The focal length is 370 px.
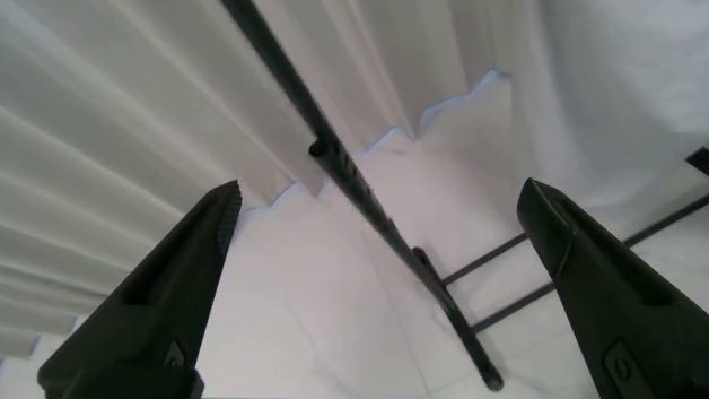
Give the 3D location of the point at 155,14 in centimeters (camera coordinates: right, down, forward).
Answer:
(-42.6, -39.6, 77.5)

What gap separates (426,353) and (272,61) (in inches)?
33.87

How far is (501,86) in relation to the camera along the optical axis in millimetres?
1249

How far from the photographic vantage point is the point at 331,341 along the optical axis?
3.410 ft

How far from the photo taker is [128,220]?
3.773 ft

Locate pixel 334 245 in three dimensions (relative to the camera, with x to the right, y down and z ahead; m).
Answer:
(-0.064, 0.151, 1.192)

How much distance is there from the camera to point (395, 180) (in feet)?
4.032

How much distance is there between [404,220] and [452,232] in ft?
0.492

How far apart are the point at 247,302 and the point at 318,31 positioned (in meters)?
0.866

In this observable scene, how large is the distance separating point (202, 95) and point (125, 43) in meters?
0.201

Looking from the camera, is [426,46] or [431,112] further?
[431,112]

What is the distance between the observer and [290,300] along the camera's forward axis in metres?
1.156

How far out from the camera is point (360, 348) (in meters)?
1.000

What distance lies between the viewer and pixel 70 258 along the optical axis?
1.217 m

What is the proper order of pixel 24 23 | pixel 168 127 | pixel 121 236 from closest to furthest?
pixel 24 23 → pixel 168 127 → pixel 121 236

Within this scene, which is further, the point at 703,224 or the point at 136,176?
the point at 136,176

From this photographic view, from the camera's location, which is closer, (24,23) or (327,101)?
(24,23)

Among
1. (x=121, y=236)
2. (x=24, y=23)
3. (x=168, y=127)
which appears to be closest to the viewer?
(x=24, y=23)

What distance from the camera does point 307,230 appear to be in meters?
1.264

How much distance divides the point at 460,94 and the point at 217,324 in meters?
1.142

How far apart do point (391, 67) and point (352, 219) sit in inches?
19.25

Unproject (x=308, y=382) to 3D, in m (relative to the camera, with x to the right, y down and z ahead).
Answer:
(-0.127, 0.507, 1.009)

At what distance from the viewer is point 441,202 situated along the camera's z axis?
1.124m
